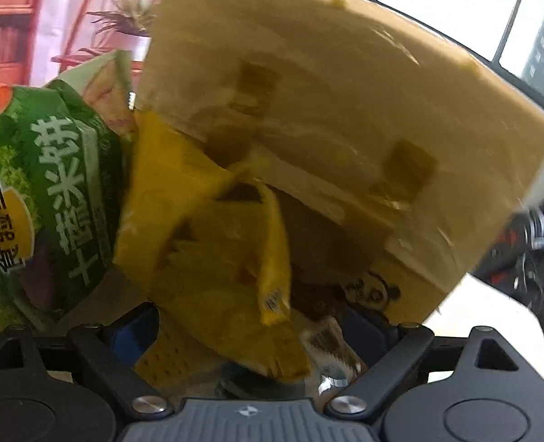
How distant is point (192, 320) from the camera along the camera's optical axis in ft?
0.389

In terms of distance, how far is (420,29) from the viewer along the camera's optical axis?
15.4cm

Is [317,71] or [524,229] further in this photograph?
[524,229]

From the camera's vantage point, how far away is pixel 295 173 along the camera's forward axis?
215mm

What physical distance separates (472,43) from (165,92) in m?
1.772

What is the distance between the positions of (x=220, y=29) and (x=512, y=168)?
207 millimetres

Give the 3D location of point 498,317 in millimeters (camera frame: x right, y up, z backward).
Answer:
(317, -132, -376)

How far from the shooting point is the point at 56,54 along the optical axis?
0.743 m

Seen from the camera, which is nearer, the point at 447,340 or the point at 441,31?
the point at 447,340

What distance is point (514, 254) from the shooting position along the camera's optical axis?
109.9 centimetres

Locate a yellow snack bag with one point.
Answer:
[224, 250]

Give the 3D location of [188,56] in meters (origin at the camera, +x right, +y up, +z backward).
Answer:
(-0.059, 0.121, -0.221)

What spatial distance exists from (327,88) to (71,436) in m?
0.201

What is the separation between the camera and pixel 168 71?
23.3 centimetres

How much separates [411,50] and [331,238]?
0.424 ft

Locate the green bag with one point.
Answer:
[33, 200]

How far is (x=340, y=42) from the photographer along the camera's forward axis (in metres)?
0.176

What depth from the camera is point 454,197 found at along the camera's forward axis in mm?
182

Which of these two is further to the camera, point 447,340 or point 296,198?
point 296,198
